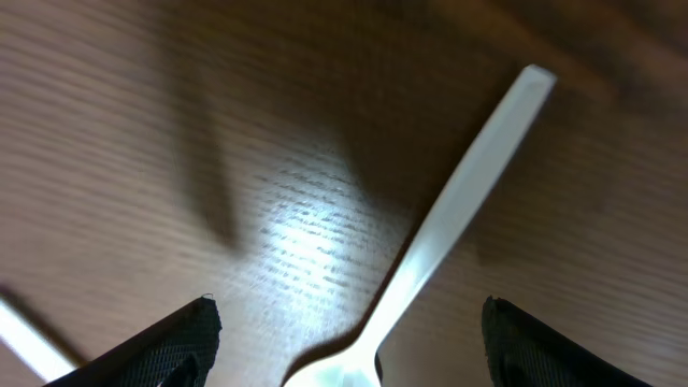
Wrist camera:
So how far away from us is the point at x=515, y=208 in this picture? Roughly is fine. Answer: Close to 10 cm.
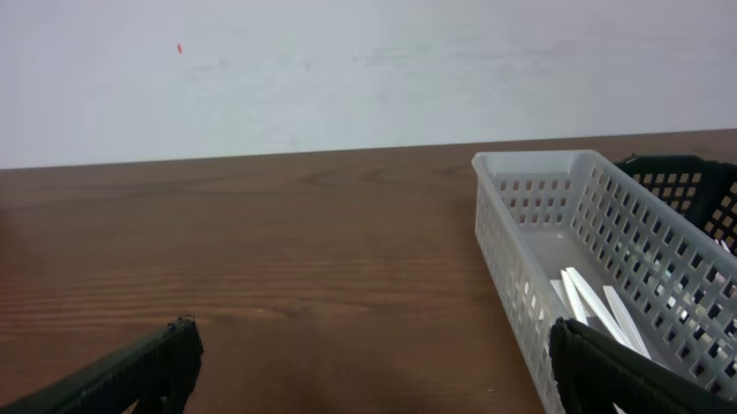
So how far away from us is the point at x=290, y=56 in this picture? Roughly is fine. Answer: Close to 52 cm.
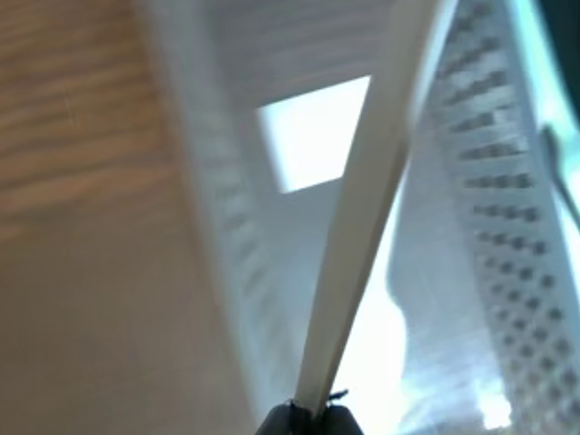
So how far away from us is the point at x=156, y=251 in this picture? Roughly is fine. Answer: Close to 31 cm.
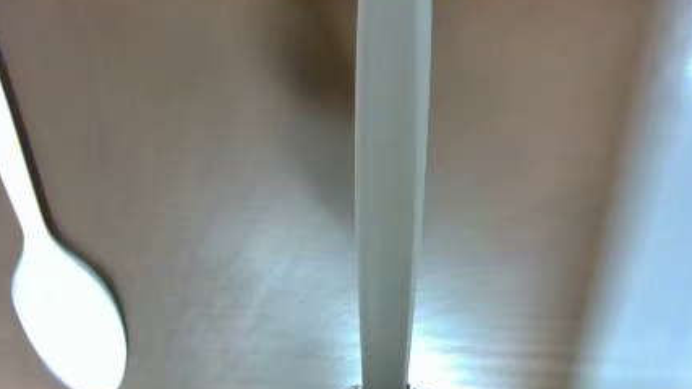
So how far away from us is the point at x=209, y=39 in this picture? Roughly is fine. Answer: Close to 19 cm.
